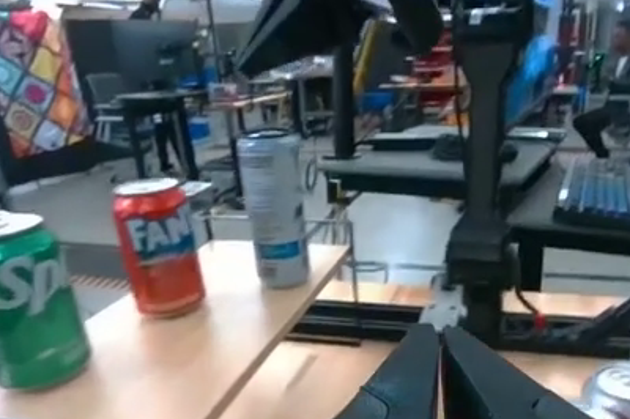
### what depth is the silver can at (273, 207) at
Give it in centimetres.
50.1 centimetres

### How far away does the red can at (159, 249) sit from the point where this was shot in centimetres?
45.5 centimetres

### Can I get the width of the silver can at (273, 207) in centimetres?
5.6 centimetres

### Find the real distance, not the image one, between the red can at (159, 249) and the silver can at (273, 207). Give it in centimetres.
11.1 centimetres

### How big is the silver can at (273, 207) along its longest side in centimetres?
16.0 centimetres

